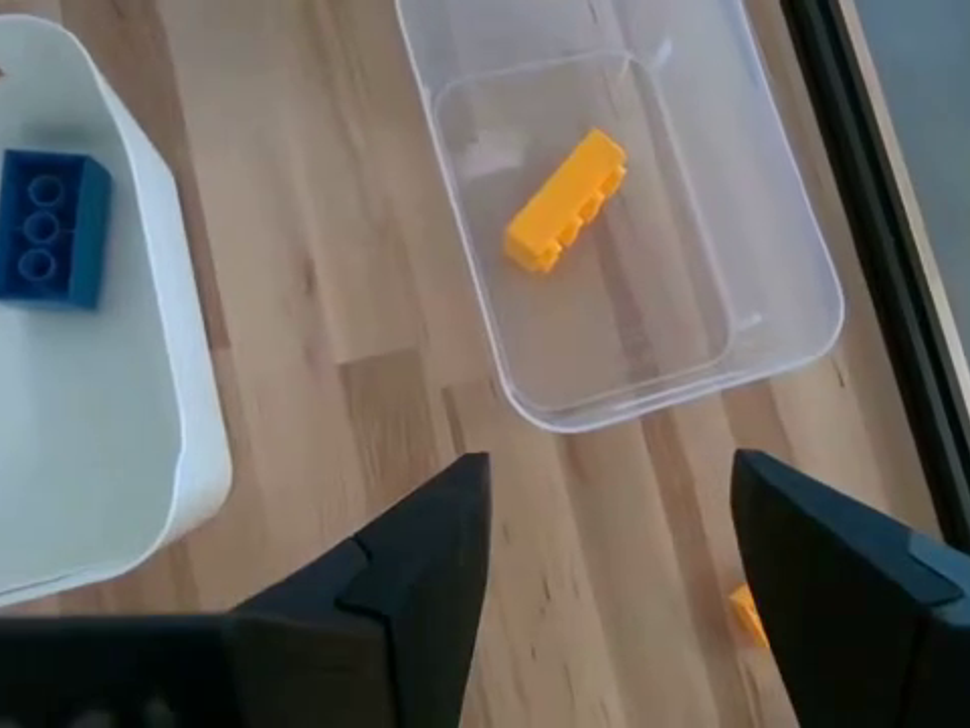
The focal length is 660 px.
If you kept only the pixel columns with index below width / 2, would the blue block at (55,185) still be visible?
=> yes
Which is horizontally closer to the left edge of the image, the blue block at (55,185) or the yellow block at (564,209)?
=> the blue block
